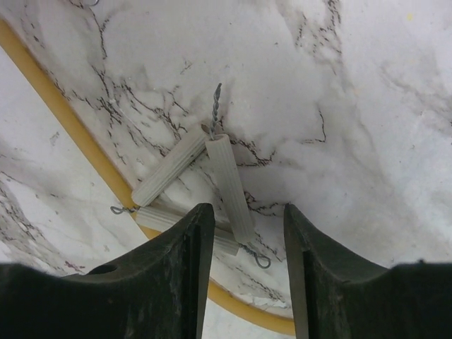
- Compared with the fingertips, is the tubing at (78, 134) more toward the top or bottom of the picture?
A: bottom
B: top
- B: top
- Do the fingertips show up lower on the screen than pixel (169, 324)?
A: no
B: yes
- A: no
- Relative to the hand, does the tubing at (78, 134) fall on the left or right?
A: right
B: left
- B: left
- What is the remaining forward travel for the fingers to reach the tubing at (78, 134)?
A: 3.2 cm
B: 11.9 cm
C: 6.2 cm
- A: 3.2 cm
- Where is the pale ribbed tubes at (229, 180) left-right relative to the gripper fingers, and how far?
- 0.8 cm to the left
